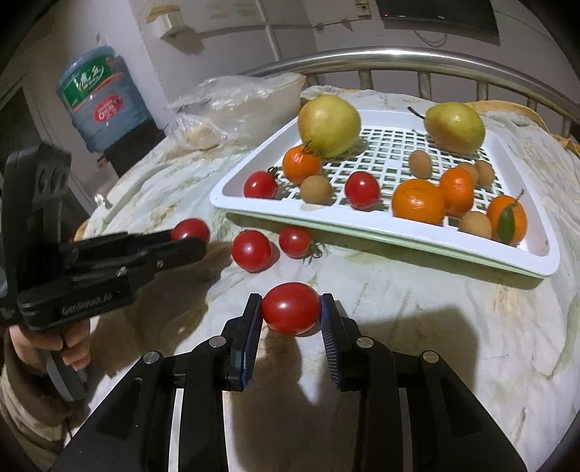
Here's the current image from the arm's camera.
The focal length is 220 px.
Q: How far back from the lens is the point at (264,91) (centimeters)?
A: 26.5 cm
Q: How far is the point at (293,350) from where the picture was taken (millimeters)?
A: 121 mm
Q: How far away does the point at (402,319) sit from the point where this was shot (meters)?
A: 0.116 m
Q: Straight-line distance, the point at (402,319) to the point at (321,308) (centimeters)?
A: 5.3 cm
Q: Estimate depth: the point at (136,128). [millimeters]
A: 564 mm
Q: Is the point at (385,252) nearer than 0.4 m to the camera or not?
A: yes
